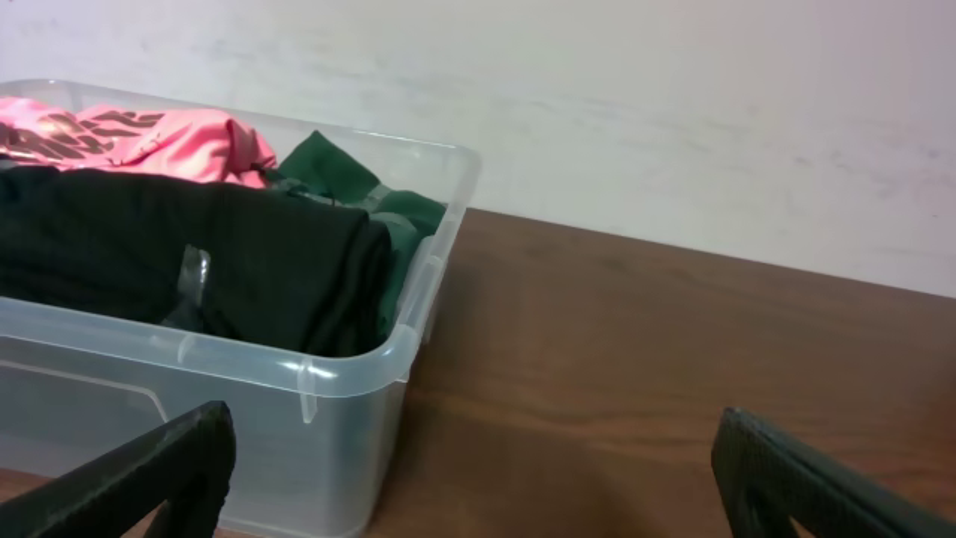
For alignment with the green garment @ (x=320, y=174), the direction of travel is left.
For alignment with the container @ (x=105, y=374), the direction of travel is left.
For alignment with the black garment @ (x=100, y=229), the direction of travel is left.
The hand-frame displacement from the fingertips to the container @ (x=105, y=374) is 0.146 m left, 0.046 m down and 0.082 m forward.
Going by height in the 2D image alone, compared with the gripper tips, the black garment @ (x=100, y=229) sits higher.
